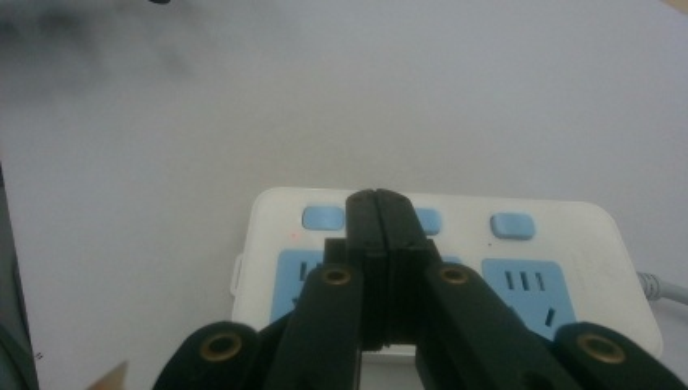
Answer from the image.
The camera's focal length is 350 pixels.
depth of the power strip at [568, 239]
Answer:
15.5 cm
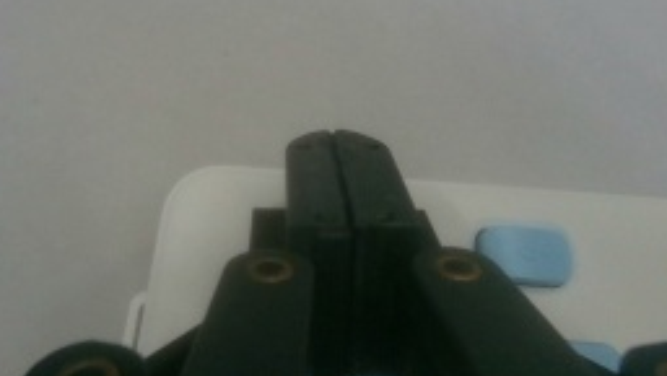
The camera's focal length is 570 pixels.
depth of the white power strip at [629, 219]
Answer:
12.5 cm
